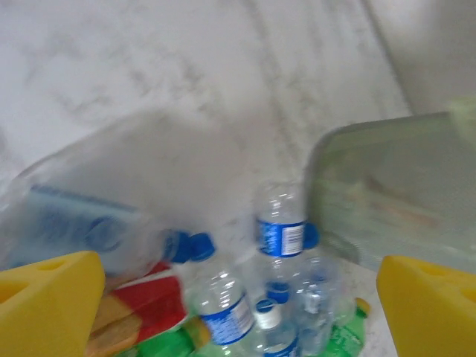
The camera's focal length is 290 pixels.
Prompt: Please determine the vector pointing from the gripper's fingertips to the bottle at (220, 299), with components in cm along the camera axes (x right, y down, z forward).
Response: (-1.8, 9.5, 20.1)

